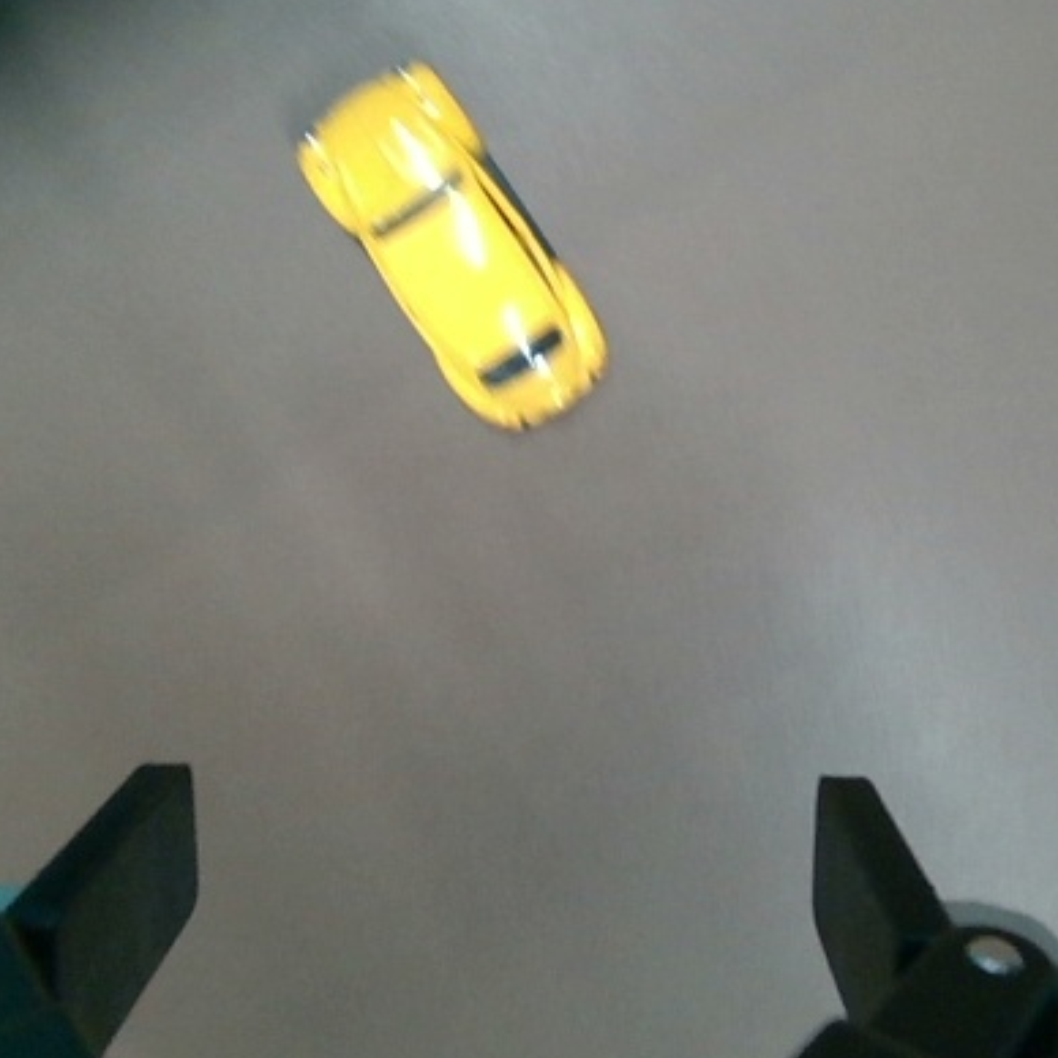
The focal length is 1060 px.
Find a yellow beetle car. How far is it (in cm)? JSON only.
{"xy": [391, 162], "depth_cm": 28.3}
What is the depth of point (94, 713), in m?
0.34
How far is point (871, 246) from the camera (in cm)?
32.0
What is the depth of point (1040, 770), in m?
0.36
